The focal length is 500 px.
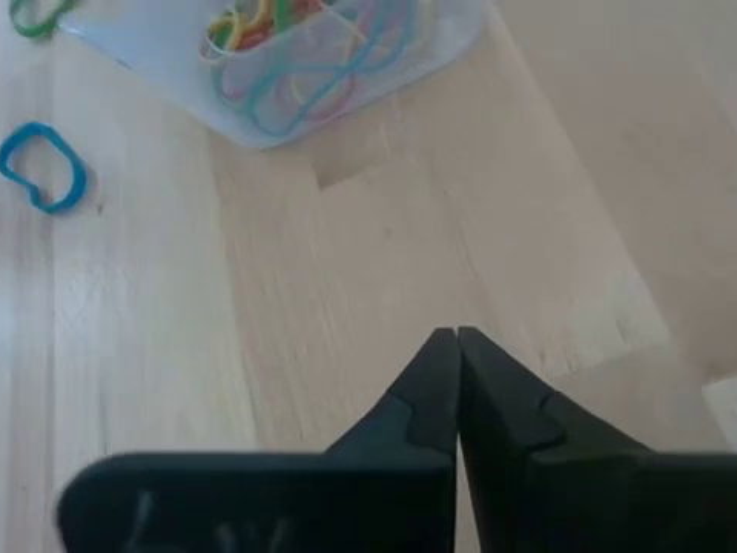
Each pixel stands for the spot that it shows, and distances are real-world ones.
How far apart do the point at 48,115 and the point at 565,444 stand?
0.329 m

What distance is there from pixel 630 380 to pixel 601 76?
109 mm

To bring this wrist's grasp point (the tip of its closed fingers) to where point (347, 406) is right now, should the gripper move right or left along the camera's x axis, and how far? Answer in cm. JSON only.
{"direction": "left", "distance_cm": 2.6}

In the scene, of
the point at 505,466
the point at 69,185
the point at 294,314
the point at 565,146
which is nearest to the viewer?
the point at 505,466

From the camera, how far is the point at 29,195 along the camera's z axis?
0.270 metres

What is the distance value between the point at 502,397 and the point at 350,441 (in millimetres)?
24

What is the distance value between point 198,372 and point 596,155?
167 mm

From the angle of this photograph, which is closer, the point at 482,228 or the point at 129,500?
the point at 129,500

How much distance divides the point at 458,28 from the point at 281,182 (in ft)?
0.319

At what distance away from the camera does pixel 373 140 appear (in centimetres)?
20.3

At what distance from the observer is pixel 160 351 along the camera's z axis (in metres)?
0.210

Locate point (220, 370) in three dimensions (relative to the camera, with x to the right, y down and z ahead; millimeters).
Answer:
(-56, 36, 196)

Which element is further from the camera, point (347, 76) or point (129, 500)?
point (347, 76)

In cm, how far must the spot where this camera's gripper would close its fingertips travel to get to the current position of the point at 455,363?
2.3

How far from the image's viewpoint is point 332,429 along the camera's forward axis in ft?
0.562

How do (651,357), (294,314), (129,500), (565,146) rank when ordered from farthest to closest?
(294,314), (565,146), (651,357), (129,500)

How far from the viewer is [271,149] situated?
22.3 centimetres

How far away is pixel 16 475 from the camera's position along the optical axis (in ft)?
0.714

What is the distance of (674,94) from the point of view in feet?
0.533

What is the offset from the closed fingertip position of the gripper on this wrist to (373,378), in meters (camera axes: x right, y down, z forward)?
(-0.017, 0.016, 0.064)

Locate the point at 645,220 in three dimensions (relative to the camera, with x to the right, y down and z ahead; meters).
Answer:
(0.089, -0.018, 0.153)

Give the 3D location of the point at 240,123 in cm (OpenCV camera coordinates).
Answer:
(-5.4, -6.5, 21.8)

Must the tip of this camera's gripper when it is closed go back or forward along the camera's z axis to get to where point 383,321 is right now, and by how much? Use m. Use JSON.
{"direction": "forward", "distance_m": 0.069}

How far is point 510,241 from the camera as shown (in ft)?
0.552

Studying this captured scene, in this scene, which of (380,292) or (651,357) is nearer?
(651,357)

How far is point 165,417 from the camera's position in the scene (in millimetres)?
199

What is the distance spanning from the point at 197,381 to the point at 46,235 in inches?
5.01
